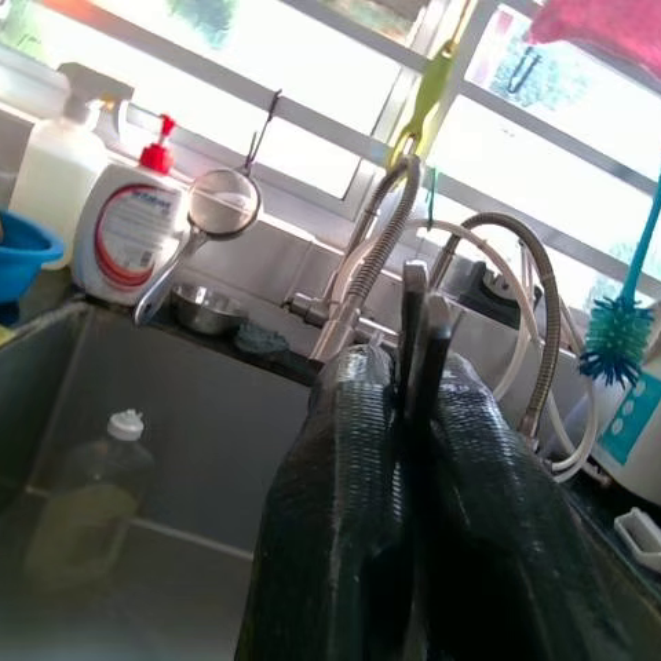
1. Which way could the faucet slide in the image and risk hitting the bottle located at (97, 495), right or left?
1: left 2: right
1: left
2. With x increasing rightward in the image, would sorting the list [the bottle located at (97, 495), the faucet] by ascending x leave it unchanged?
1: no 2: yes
2: yes
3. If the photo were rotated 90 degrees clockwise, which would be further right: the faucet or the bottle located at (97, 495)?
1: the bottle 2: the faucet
2: the faucet
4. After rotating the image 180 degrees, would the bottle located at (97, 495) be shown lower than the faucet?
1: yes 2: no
2: no
